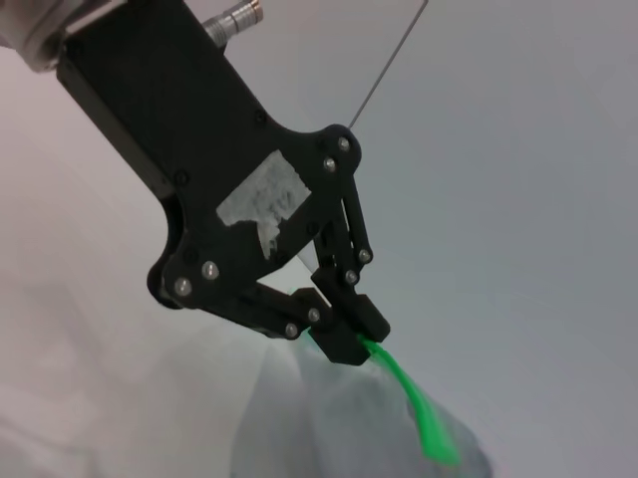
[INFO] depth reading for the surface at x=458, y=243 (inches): 20
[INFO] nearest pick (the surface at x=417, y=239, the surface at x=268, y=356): surface at x=268, y=356
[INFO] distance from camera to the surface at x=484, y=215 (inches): 19
